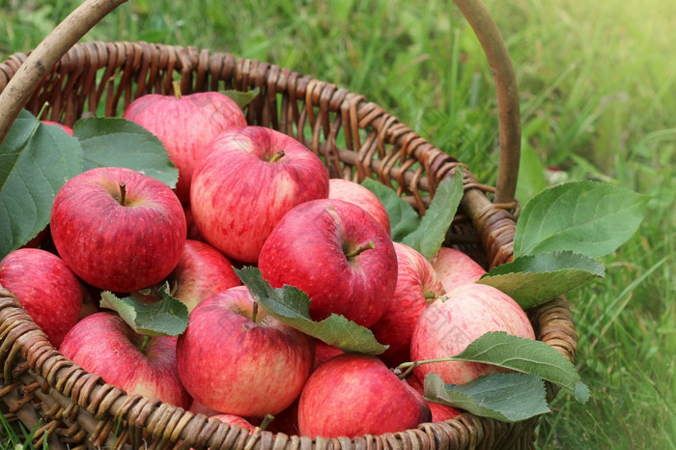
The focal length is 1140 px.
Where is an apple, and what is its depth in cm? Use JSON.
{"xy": [251, 187], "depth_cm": 62.2}
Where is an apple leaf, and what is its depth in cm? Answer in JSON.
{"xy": [300, 315], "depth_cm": 53.4}
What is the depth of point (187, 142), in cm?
70.0
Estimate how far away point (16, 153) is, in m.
0.66
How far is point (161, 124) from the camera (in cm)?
70.2
